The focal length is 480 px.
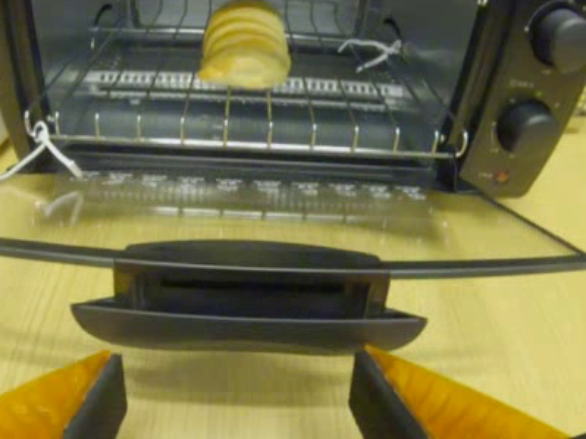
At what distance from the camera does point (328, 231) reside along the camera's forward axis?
0.885 ft

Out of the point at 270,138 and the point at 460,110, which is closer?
the point at 460,110

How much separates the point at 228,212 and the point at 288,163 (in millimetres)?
48

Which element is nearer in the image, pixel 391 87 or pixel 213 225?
pixel 213 225

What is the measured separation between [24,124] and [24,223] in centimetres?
6.5

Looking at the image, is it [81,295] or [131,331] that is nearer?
[131,331]

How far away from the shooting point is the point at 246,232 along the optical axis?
0.262 m

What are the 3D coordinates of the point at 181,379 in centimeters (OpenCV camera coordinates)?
(-4.5, 7.8, 18.8)

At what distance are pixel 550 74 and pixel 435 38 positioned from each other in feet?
0.255

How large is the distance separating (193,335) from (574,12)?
9.51 inches

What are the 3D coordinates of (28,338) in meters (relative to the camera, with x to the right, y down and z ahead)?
(-0.118, 0.065, 0.190)

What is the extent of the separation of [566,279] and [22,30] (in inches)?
13.51

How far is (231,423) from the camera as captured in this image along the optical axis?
0.175 metres

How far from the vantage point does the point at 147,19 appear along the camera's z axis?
38.1 centimetres

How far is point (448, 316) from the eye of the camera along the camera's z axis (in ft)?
0.756

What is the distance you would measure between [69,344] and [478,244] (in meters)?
0.228

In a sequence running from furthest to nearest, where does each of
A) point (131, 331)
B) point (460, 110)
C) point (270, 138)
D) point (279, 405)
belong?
point (270, 138)
point (460, 110)
point (279, 405)
point (131, 331)

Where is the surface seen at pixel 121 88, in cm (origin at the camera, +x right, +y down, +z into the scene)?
(-11.1, -9.7, 28.9)

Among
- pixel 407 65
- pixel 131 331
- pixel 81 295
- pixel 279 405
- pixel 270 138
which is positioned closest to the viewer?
pixel 131 331

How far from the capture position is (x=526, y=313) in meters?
0.235

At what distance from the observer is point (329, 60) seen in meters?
0.366

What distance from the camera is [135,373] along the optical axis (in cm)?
18.6

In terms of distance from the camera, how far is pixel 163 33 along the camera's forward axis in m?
0.374
